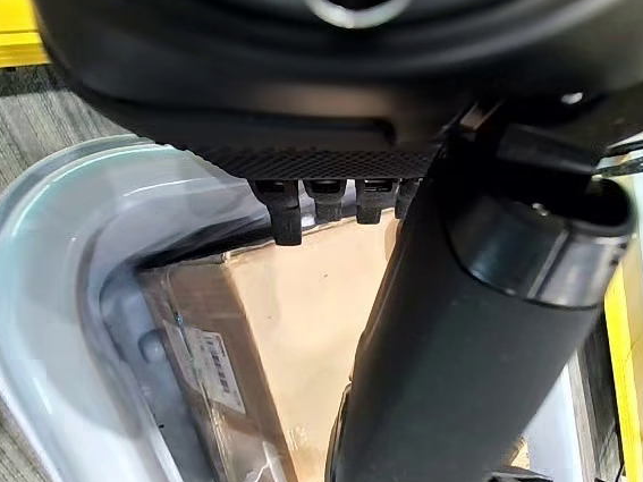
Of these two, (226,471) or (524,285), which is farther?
(226,471)

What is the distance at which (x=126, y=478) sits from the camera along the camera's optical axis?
146mm

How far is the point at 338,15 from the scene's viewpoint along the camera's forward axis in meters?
0.042

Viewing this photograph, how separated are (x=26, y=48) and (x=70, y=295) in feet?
1.059

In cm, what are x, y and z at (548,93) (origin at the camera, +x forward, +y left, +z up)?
(4.7, -3.2, 2.1)

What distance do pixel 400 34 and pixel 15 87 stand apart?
2.023 ft

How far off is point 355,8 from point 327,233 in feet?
0.795

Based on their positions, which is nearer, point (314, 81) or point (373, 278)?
point (314, 81)

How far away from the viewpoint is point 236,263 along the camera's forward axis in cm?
23.7

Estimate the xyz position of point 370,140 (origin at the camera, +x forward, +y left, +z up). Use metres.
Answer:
(0.061, -0.009, 0.018)

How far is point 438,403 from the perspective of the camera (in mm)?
60

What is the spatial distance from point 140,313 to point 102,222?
26.4cm

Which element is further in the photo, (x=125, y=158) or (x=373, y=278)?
(x=373, y=278)

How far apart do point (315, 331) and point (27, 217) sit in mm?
192

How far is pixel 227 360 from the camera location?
0.892 feet

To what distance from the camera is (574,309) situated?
0.050 m

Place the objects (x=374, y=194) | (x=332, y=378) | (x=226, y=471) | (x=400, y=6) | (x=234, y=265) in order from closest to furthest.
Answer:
(x=400, y=6)
(x=374, y=194)
(x=234, y=265)
(x=332, y=378)
(x=226, y=471)

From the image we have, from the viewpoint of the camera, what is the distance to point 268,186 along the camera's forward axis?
0.473ft

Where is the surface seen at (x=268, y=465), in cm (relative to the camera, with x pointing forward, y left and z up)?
(27.7, 4.2, -17.9)

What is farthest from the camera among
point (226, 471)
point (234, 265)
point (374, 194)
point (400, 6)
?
point (226, 471)

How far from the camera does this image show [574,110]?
48 mm

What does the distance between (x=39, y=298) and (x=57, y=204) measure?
3.3 cm

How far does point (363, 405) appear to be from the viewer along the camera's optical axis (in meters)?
0.068
